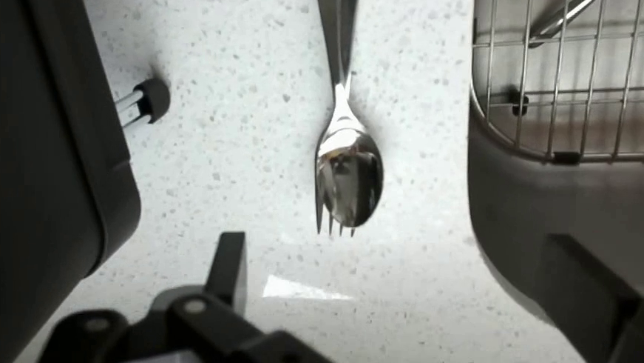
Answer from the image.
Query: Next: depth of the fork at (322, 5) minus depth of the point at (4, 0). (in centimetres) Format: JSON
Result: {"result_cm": 8.4}
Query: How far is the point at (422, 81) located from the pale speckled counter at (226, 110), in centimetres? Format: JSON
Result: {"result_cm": 9.9}
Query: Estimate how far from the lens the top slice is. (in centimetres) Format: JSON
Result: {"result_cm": null}
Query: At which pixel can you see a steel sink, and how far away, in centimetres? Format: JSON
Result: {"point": [558, 221], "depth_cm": 44.1}
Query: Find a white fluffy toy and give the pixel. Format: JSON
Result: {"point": null}
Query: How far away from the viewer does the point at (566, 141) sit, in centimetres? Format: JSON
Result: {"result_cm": 49.4}
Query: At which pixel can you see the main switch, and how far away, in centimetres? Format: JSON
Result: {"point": null, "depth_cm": null}
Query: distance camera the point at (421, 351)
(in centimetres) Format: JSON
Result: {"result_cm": 32.8}
